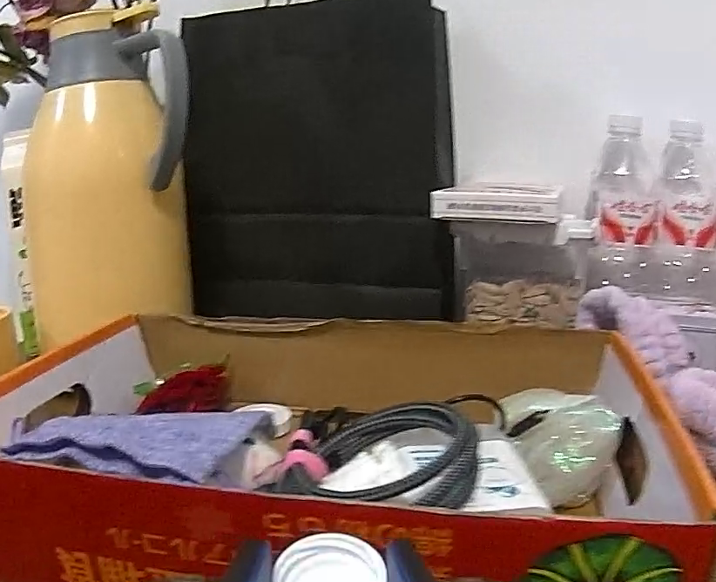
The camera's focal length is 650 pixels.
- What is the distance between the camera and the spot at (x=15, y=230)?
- About 58.9 cm.
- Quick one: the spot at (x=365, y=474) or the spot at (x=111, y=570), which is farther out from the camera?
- The spot at (x=365, y=474).
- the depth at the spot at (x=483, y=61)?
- About 62.3 cm.
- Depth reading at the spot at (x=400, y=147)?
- About 54.5 cm.
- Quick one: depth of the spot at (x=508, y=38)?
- About 61.2 cm.
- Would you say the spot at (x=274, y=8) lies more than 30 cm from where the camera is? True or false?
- True.
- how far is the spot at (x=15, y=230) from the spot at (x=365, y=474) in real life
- About 49.4 cm.
